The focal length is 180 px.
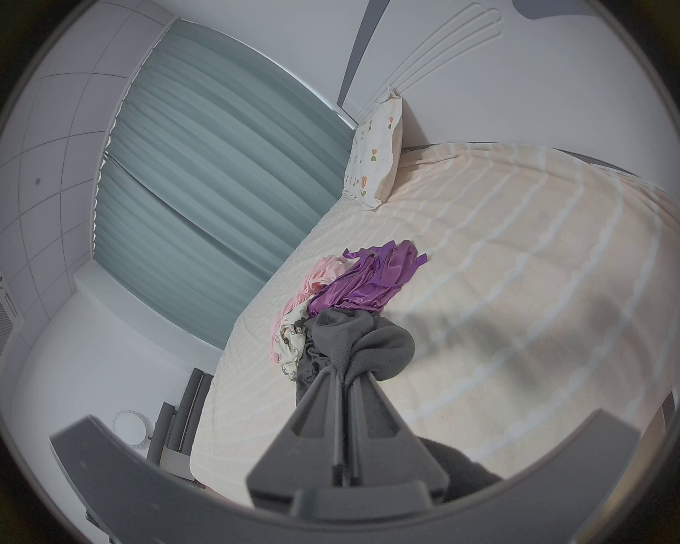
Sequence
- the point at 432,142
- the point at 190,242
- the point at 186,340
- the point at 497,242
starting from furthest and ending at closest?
1. the point at 186,340
2. the point at 190,242
3. the point at 432,142
4. the point at 497,242

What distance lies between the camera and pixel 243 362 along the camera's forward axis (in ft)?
2.72

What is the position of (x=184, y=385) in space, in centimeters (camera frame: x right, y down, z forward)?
(-219.7, 160.2, 184.9)

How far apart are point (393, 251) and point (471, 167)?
1.034 ft

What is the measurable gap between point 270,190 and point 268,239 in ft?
1.53

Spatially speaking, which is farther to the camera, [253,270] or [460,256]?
[253,270]

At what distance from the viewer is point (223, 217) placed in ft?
4.94

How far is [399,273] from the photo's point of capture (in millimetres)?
355

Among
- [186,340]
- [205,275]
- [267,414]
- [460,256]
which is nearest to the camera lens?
[460,256]

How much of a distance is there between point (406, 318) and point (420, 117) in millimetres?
619

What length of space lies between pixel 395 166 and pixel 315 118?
1.13 metres

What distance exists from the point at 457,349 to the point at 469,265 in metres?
0.14

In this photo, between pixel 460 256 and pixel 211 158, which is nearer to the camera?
pixel 460 256

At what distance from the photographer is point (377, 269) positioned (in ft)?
1.29

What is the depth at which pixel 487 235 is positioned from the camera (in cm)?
25.6

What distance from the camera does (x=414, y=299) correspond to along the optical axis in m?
0.31

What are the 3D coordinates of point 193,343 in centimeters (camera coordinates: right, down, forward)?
(-222.3, 109.0, 224.3)

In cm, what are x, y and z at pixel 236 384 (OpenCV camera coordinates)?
(-49.9, 54.6, 73.5)

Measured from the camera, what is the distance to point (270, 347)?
680 millimetres

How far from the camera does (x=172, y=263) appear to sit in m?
1.69

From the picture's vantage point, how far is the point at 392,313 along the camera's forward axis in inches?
13.08

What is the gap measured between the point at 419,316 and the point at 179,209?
2133mm

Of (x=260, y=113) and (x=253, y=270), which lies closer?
(x=260, y=113)
